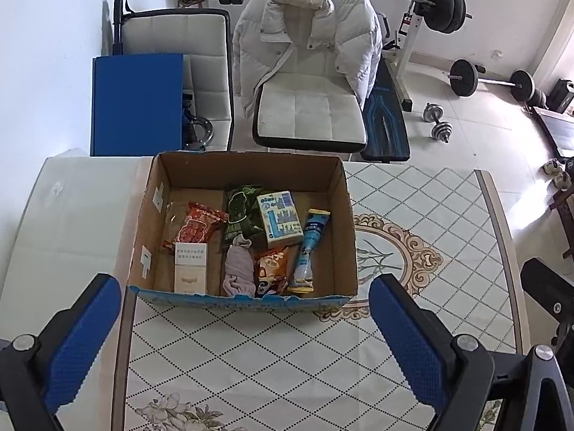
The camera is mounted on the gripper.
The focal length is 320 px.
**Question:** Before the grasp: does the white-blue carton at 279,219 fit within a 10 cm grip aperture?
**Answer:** Yep

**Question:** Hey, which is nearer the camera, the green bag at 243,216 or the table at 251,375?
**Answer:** the table

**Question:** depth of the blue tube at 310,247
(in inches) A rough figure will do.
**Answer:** 21 in or so.

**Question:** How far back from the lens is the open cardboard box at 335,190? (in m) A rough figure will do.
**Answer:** It's 0.56 m away.

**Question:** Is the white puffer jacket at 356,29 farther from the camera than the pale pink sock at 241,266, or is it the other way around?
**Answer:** The white puffer jacket is further.

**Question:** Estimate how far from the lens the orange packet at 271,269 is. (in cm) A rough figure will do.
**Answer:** It's about 49 cm away.

